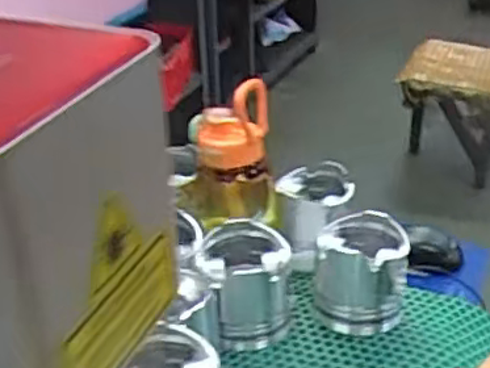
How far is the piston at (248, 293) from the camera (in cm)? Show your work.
Edges: (242, 219), (242, 351)
Actual size: about 13.0 cm
Size in pixels = 351 - 219 = 132 px
Focal length: about 740 px
Distance = focal length * actual size / size in pixels = 740 * 13.0 / 132 = 72.9 cm
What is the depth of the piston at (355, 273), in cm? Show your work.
Edges: (362, 211), (361, 336)
Actual size: about 12.7 cm
Size in pixels = sqrt((362 - 361)^2 + (336 - 211)^2) = 125 px
Distance = focal length * actual size / size in pixels = 740 * 12.7 / 125 = 75.2 cm
